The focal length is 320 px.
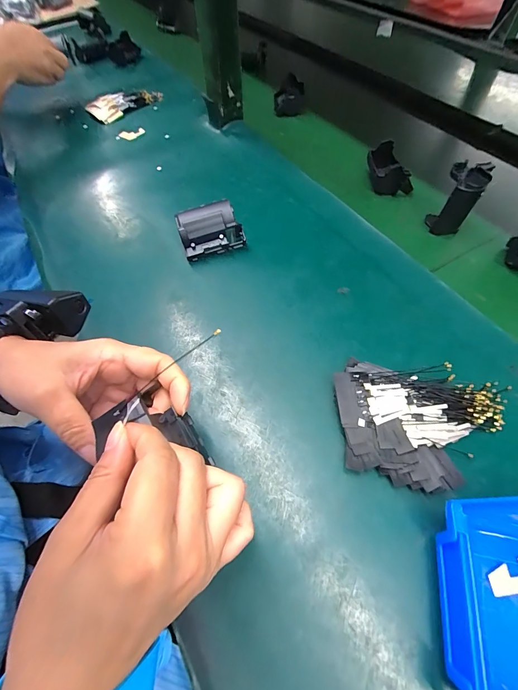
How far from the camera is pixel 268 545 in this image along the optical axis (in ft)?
0.721

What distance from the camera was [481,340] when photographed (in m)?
0.295

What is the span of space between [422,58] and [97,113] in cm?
77.2

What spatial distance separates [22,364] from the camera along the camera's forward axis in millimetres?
193

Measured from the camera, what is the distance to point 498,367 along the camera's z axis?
10.93 inches

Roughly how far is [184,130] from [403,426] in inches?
20.90

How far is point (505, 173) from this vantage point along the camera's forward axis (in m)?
0.468

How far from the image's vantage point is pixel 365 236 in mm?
374

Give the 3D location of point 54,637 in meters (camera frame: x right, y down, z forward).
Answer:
(-0.073, 0.105, 0.114)

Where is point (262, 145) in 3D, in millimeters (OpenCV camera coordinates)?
(5, -306, 488)

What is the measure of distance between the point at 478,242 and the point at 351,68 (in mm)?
578

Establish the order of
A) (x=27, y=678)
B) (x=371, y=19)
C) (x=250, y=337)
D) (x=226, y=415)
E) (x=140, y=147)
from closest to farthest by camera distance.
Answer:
1. (x=27, y=678)
2. (x=226, y=415)
3. (x=250, y=337)
4. (x=140, y=147)
5. (x=371, y=19)

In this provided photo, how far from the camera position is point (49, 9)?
2.779 ft

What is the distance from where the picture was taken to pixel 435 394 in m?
0.254

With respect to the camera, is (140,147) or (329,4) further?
(329,4)

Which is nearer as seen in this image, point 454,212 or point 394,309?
point 394,309

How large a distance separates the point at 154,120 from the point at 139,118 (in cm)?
2.4

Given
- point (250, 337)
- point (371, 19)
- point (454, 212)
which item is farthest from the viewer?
point (371, 19)

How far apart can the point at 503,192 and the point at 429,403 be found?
1.349 feet

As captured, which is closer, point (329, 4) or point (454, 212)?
point (454, 212)

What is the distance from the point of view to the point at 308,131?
53.3 cm

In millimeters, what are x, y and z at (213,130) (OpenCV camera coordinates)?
(-70, -333, 495)

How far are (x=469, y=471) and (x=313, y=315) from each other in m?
0.180
